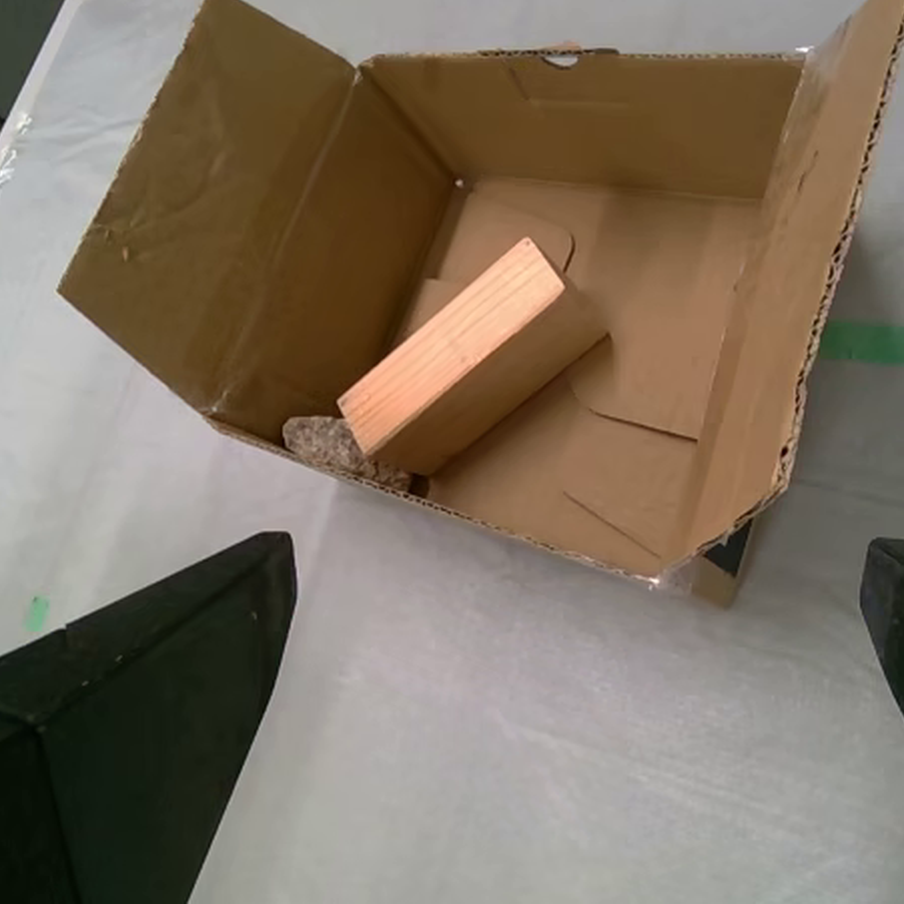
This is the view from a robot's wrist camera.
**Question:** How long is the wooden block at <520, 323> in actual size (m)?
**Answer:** 0.121 m

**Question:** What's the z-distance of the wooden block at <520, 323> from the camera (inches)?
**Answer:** 13.6 in

